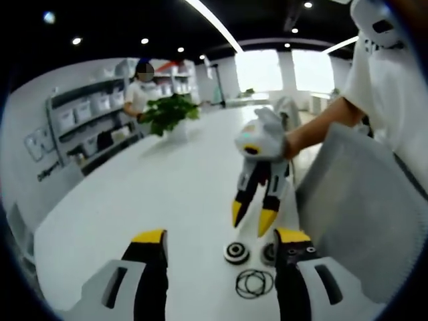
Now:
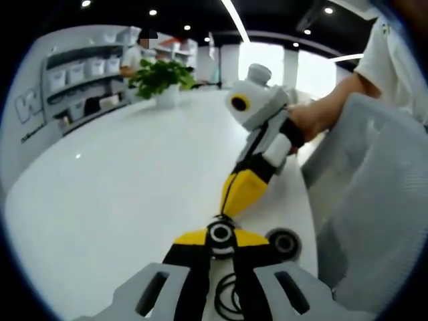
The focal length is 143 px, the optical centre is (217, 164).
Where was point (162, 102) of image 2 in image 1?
[174, 137]
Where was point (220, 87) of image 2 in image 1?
[224, 106]
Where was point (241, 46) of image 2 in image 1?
[235, 57]
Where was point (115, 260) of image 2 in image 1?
[172, 274]
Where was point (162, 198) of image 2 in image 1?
[196, 230]
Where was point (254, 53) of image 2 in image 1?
[249, 62]
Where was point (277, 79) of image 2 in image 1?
[277, 85]
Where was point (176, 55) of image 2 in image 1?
[175, 78]
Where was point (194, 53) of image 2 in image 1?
[192, 73]
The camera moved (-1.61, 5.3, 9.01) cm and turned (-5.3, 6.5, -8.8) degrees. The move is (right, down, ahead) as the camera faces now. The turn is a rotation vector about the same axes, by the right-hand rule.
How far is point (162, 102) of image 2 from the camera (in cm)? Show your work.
Match in image 1: (174, 137)
Lens distortion: too large to triangulate
Depth ≈ 68.3 cm
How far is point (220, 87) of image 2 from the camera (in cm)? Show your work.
Match in image 1: (224, 106)
Lens distortion: too large to triangulate
Depth ≈ 182.1 cm
